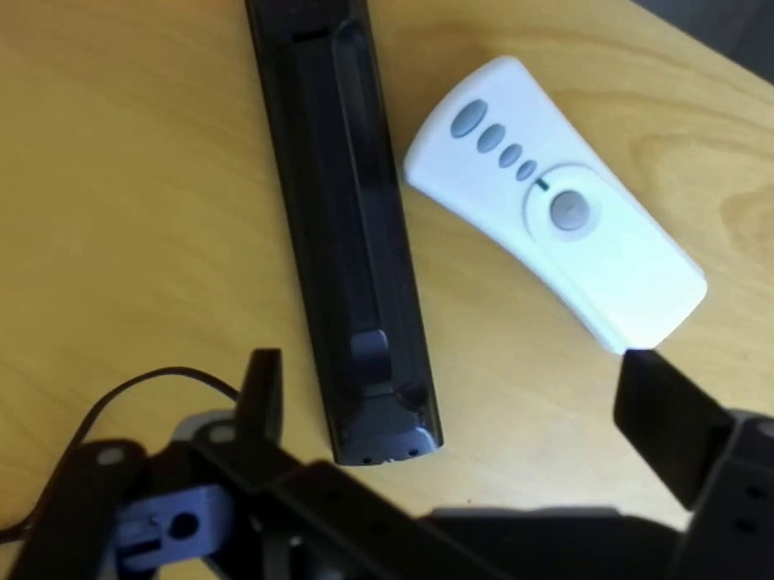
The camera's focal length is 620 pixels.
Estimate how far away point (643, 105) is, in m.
0.263
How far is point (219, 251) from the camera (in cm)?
27.7
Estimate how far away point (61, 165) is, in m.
0.275
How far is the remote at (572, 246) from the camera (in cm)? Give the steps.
Actual size ≈ 12.9 cm
Edges: (444, 99), (658, 343)
Size in pixels = √((658 - 444)² + (343 - 99)²) = 325 px
Depth = focal length · actual size / size in pixels = 620 · 12.9 / 325 = 24.6 cm
